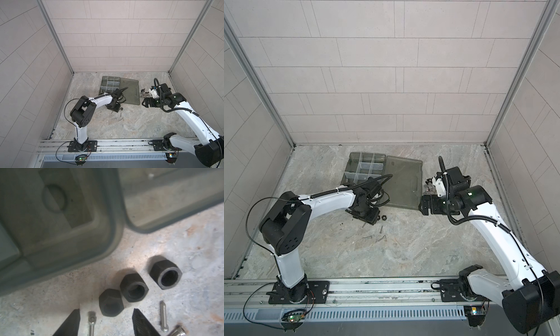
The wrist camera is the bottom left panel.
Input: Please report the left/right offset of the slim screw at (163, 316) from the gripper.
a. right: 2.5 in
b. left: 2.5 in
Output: a
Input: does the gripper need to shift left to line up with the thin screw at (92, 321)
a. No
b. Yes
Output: b
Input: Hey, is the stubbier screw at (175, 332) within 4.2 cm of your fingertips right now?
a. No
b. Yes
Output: a
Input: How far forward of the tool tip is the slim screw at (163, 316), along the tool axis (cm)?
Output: 0.8 cm
